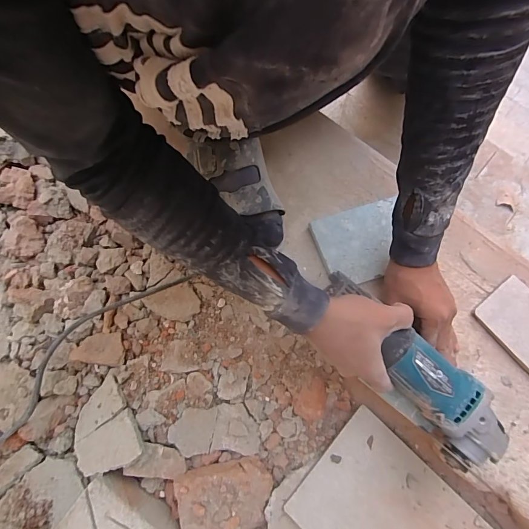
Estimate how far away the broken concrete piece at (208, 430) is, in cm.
45.9
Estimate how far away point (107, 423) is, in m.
0.420
